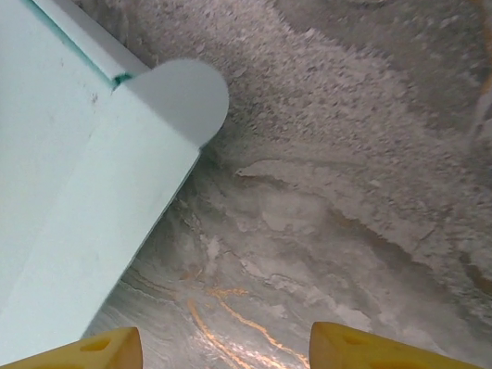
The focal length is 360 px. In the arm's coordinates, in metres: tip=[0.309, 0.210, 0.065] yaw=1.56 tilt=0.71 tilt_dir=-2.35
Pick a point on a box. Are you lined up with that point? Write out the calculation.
Box: at (44, 196)
Spot straight below the gripper: (293, 302)
Gap right in the image ≈ -0.087 m
Gap up in the image ≈ 0.041 m
Image right, in the arm's axes = (cos(yaw), sin(yaw)) = (cos(1.56), sin(1.56)) = (0.011, 1.000)
Image up, in the arm's axes = (-sin(yaw), cos(yaw)) = (-1.000, 0.011)
Move = gap right × image right + gap up × image up = -0.087 × (0.011, 1.000) + 0.041 × (-1.000, 0.011) = (-0.042, -0.087) m
Goal = tip + move = (0.309, 0.210) + (-0.042, -0.087) = (0.267, 0.123) m
Length of the move = √((-0.042)² + (-0.087)²) = 0.097 m
Lined up (within 0.02 m)? 0.097 ≥ 0.02, so no
